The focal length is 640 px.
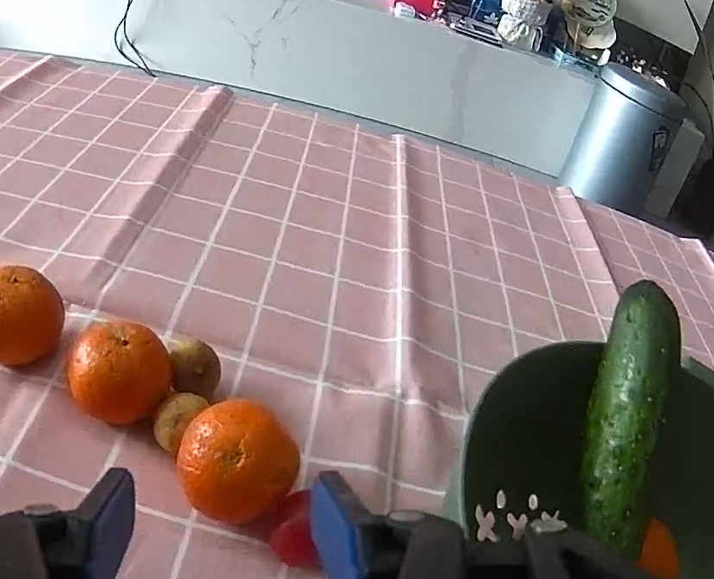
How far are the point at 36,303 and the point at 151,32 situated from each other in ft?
5.248

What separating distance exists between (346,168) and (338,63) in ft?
4.187

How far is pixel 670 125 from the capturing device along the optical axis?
1476 millimetres

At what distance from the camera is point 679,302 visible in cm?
51.6

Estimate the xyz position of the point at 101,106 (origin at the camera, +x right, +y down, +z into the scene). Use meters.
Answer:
(-0.207, -0.157, 0.499)

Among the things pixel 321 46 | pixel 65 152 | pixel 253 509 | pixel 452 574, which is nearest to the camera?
pixel 452 574

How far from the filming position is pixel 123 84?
1.794 feet

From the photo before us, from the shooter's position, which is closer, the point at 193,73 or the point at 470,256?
the point at 470,256

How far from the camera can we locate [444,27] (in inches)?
65.00

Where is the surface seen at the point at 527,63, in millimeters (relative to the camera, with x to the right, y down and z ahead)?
(483, -611, 1664)

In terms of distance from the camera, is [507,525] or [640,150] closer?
[507,525]

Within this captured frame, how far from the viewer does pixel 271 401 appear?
294 millimetres

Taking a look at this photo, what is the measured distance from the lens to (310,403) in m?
0.300

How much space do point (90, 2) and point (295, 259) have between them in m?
1.560

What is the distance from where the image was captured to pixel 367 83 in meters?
1.713

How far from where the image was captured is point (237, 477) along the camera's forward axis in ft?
0.704

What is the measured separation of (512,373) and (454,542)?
0.147 metres

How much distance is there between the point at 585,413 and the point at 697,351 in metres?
0.259

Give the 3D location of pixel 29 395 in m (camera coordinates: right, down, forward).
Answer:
(-0.140, 0.045, 0.252)

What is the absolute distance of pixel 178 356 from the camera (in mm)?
270

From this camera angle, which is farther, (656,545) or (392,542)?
(656,545)

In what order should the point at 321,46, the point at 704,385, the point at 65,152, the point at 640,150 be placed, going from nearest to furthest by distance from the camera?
the point at 704,385 → the point at 65,152 → the point at 640,150 → the point at 321,46

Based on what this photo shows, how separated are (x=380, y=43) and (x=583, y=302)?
136.6 cm
